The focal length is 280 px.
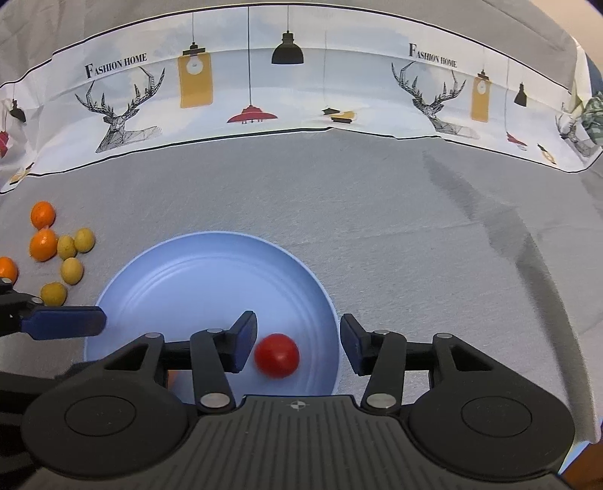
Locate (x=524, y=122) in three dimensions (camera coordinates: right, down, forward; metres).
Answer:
(0.615, -0.352, 0.521)

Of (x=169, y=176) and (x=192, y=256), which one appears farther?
(x=169, y=176)

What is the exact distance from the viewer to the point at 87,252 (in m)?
0.252

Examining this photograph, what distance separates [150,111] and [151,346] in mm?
496

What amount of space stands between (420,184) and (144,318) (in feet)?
1.145

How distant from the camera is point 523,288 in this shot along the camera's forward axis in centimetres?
25.1

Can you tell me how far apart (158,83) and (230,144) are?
229 millimetres

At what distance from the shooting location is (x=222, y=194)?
1.013ft

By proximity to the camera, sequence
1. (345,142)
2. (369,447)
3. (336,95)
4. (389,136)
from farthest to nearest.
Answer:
(336,95)
(389,136)
(345,142)
(369,447)

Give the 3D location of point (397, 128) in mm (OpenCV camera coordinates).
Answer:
(173, -215, 437)

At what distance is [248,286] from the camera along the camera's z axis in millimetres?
234

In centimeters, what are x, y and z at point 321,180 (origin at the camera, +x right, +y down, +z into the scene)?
(2.8, -8.6, 33.1)

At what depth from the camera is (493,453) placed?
0.110 ft

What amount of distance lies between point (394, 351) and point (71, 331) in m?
0.164

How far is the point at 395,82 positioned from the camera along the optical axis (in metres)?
0.465

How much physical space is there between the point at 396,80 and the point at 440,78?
108mm

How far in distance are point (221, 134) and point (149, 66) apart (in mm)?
224

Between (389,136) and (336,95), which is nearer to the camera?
(389,136)

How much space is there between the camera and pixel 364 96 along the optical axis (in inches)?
18.82

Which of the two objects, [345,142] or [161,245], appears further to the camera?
[345,142]

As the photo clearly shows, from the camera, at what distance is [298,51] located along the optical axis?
1.354ft

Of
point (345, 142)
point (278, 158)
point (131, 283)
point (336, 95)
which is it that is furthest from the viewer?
point (336, 95)

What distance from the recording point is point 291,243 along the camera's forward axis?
0.275 metres
